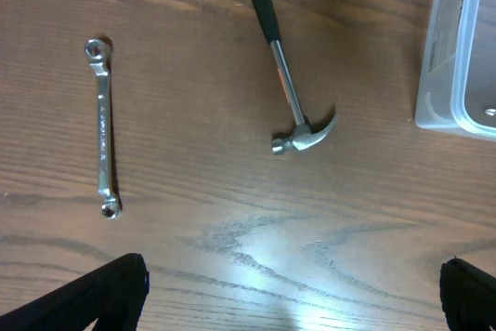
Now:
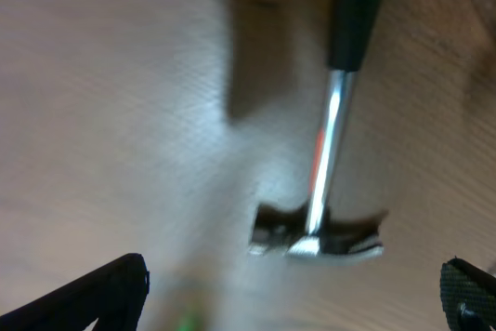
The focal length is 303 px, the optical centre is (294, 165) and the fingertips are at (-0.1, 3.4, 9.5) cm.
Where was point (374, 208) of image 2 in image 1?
[327, 106]
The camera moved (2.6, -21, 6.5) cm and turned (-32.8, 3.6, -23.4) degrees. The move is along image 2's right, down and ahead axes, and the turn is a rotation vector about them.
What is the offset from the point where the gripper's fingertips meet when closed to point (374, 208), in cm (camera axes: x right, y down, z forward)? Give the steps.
In image 1: (327, 106)
Lens distortion: small
With the camera's turn undone = (327, 106) rotated by (32.8, -3.6, 23.4) degrees = (386, -94)
Parallax in y = -94 - 208 = -302 px
Pixels from centre = -94 - 165 = -259 px
Depth = (focal length * move down - pixels from centre * move ahead) / parallax = (303 * (-21) - (-259) * 6.5) / (-302) = (-6363 - (-1683.5)) / (-302) = -4679.5 / (-302) = 15.5 cm
Right of the camera = (x - centre x) * depth / focal length = (374 - 294) * 15.5 / 303 = 4.1 cm
Down from the camera = (y - centre y) * depth / focal length = (208 - 165) * 15.5 / 303 = 2.2 cm
Offset = (right, down, depth) - fingertips = (4.1, 2.2, 15.5) - (-0.1, 3.4, 9.5) = (4.2, -1.2, 6.0) cm
Between the fingers? no
